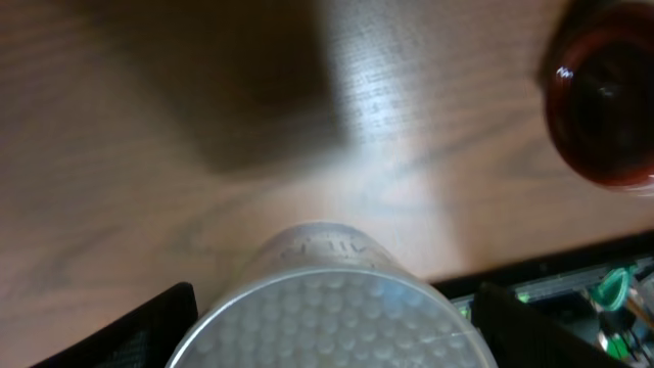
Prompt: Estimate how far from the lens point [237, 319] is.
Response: 2.8 inches

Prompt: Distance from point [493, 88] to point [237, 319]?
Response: 5.4 inches

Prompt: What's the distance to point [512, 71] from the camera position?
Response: 5.5 inches

